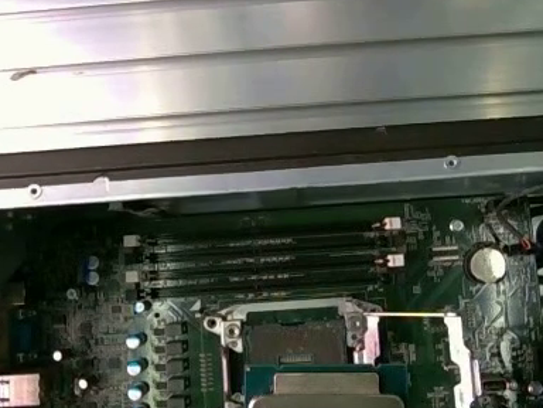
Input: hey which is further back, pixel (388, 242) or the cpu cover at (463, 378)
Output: Pixel (388, 242).
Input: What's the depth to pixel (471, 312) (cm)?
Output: About 31.9 cm.
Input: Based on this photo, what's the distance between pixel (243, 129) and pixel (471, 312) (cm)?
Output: About 17.7 cm.
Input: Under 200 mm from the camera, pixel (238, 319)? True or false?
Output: False.
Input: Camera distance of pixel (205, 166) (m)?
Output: About 0.184 m.
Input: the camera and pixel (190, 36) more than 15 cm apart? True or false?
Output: True.
